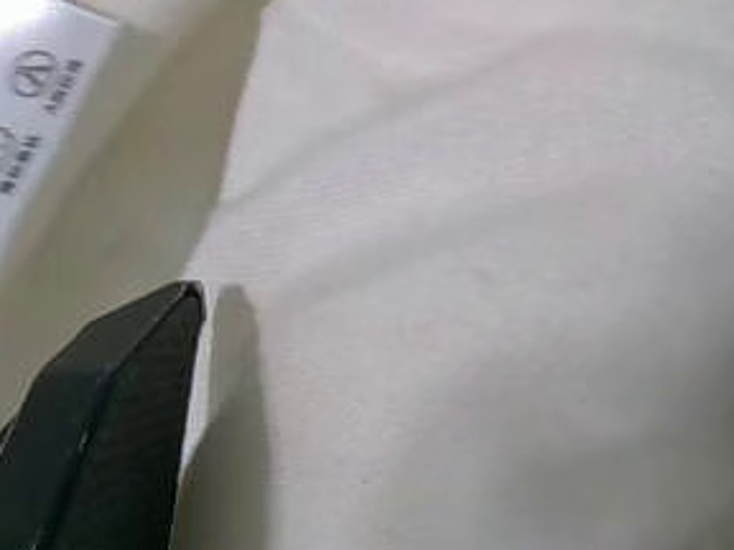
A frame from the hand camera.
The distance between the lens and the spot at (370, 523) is 4 inches.
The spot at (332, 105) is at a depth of 5 inches.
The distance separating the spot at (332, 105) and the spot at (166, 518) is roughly 2 inches.
